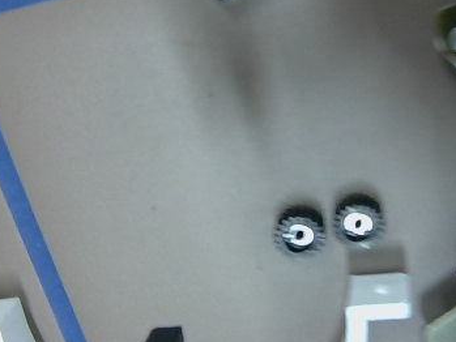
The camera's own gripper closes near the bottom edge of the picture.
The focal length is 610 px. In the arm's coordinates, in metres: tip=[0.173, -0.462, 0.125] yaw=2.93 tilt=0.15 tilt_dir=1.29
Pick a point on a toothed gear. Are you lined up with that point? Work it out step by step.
Toothed gear: pixel (298, 231)
Spot straight below the gripper: (351, 198)
Gap right in the picture ≈ -0.023 m
Gap up in the picture ≈ -0.015 m
Picture right, in the arm's axes = (cos(yaw), sin(yaw)) = (cos(2.93), sin(2.93)) = (-0.978, 0.210)
Picture up, in the arm's axes = (-sin(yaw), cos(yaw)) = (-0.210, -0.978)
Move = gap right * picture right + gap up * picture up = -0.023 * (-0.978, 0.210) + (-0.015) * (-0.210, -0.978) = (0.026, 0.010) m
New position = tip + move = (0.173, -0.462) + (0.026, 0.010) = (0.199, -0.452) m
Distance to move = sqrt(0.026^2 + 0.010^2) = 0.028 m
Lined up (within 0.02 m)? 0.028 >= 0.02, so no
